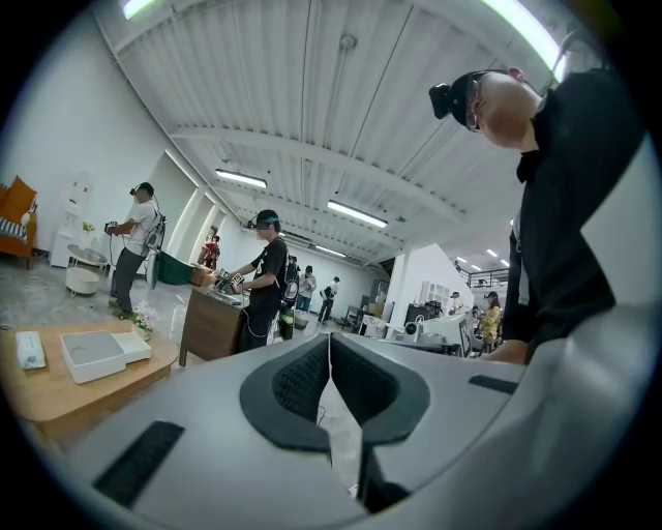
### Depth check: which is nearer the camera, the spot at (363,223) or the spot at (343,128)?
It's the spot at (343,128).

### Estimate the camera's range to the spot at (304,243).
About 5.15 m.

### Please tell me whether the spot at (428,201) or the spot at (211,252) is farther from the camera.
The spot at (211,252) sits farther back.

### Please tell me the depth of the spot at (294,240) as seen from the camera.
It's about 5.12 m away.

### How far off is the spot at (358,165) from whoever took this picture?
About 1.95 m from the camera.

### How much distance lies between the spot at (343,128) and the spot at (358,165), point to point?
Around 0.53 m, point to point.

